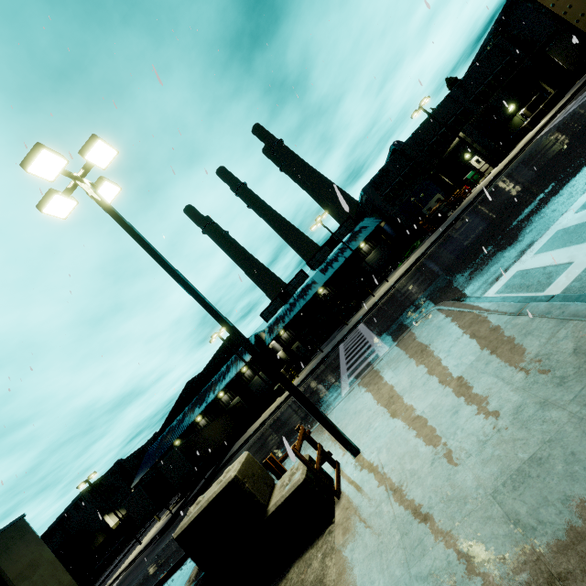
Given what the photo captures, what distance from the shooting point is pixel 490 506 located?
3.10 metres

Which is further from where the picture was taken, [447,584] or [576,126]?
[576,126]

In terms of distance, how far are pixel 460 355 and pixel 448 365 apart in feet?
1.05

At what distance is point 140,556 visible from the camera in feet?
92.0

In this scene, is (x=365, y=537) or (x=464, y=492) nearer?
(x=464, y=492)

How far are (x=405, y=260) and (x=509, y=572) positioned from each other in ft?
114

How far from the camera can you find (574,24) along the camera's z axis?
2.45 meters

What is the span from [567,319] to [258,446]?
20.0m

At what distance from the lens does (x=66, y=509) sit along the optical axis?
6775cm

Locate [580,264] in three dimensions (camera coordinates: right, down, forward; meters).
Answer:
(5.50, -0.55, 5.61)

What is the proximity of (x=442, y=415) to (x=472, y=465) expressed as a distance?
4.49ft

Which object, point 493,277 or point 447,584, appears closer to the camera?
point 447,584

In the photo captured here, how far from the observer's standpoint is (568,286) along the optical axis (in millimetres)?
5395

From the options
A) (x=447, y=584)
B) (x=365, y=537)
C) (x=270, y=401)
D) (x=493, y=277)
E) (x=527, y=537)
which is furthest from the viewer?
(x=270, y=401)

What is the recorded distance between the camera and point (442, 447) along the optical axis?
4.42 meters

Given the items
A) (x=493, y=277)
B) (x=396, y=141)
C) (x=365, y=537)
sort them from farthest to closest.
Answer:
(x=396, y=141)
(x=493, y=277)
(x=365, y=537)

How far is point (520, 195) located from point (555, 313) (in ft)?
39.5

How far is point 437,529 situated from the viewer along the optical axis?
3.42 m

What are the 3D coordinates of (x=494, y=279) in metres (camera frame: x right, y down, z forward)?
(5.82, -0.38, 8.45)

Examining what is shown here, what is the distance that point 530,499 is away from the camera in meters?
2.83

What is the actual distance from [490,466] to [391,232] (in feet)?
143

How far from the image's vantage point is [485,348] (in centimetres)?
553

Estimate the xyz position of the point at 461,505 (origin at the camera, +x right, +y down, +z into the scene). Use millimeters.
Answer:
(1955, 2464, 3391)
